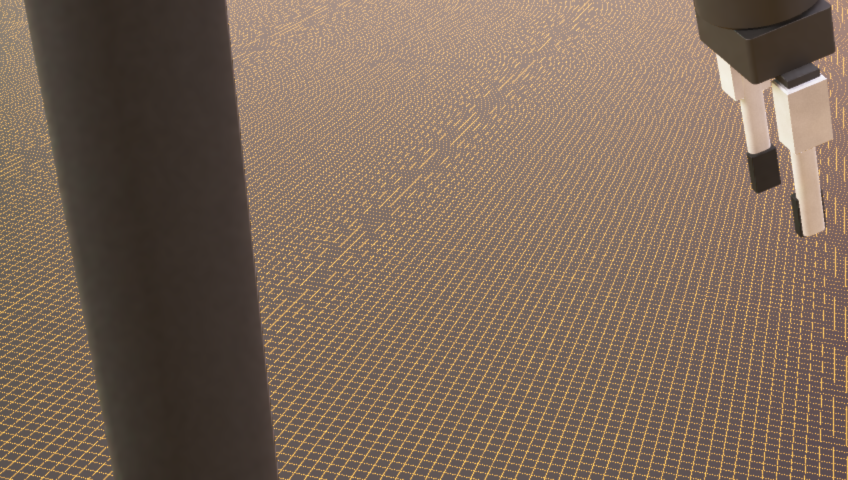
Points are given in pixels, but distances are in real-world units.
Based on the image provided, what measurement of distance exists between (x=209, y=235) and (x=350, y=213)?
1183 millimetres

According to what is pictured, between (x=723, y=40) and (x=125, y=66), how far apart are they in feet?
1.508

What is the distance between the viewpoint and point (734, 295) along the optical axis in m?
1.397

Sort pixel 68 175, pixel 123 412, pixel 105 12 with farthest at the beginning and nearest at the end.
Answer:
pixel 123 412 → pixel 68 175 → pixel 105 12

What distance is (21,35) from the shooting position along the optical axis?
2.359m

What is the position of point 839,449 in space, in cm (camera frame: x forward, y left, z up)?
(109.9, -37.1, -18.7)

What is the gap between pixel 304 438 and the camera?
1.074 meters

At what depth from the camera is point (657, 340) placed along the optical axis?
1283mm

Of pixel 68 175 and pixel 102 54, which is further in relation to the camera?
pixel 68 175

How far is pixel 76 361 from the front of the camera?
118.2cm

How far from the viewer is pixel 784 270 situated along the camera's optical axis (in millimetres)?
1471

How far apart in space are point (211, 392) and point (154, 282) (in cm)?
4.7

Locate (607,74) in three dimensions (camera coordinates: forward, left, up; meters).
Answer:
(2.295, -0.342, 0.309)

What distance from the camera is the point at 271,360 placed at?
1.203 m

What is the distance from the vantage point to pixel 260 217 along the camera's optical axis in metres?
1.549

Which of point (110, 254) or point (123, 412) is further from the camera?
point (123, 412)

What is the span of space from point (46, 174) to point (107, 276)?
4.361 ft

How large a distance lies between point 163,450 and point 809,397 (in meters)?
0.894

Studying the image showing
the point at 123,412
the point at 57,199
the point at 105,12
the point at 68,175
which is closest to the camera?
the point at 105,12

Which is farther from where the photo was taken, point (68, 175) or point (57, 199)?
point (57, 199)

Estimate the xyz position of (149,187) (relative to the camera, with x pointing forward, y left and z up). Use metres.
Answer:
(0.378, 0.084, 0.016)

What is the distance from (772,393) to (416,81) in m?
1.140

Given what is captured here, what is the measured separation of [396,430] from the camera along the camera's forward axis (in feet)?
3.588
